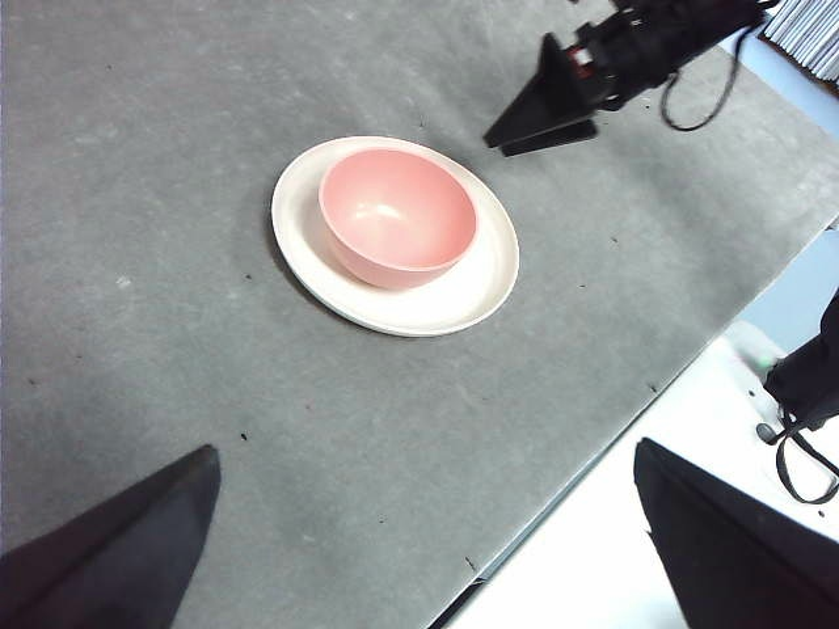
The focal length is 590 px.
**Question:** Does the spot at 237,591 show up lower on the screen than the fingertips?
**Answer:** Yes.

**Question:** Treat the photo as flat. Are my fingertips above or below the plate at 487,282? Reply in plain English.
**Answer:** In the photo, the fingertips are below the plate at 487,282.

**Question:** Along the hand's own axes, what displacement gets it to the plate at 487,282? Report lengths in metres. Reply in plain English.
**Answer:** In the end effector's own frame, reaching the plate at 487,282 takes a move of 0.047 m to the right, 0.078 m down and 0.372 m forward.

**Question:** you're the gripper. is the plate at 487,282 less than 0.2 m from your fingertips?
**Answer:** no

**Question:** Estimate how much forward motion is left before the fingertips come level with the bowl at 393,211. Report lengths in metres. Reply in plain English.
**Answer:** Depth-wise, along the approach, the bowl at 393,211 lies in front of the fingers by 0.395 m.

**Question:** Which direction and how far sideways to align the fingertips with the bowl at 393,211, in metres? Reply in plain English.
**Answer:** Measured left/right from the fingertips, the bowl at 393,211 sits 0.031 m to the left.

